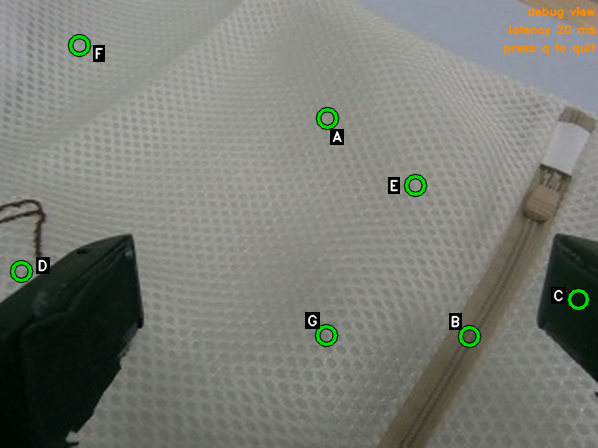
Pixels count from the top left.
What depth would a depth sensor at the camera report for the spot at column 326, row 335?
5.3 in

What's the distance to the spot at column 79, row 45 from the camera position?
7.6 in

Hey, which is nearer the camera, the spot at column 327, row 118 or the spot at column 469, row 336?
The spot at column 469, row 336

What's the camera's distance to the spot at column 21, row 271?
5.1 in

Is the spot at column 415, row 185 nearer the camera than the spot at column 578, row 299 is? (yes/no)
No

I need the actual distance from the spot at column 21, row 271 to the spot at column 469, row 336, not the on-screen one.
5.8 in

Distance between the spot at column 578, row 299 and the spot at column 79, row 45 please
8.6 in

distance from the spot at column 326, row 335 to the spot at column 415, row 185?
2.7 in

